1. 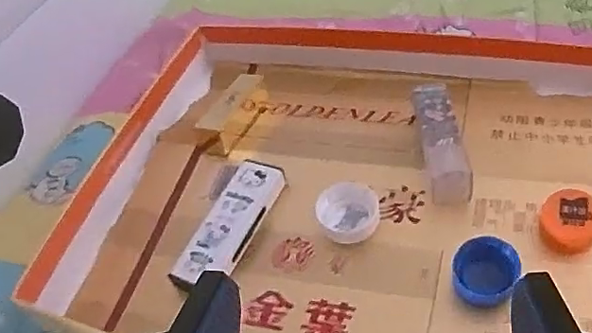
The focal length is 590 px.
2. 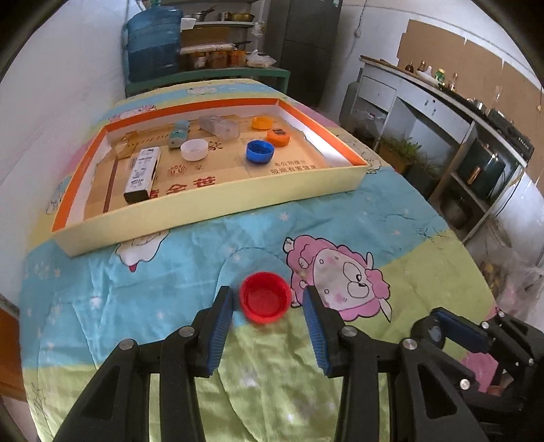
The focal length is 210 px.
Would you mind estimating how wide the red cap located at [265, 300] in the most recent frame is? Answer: My estimate is 3.0 cm.
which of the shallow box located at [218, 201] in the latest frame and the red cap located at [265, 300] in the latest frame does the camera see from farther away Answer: The farther one is the shallow box.
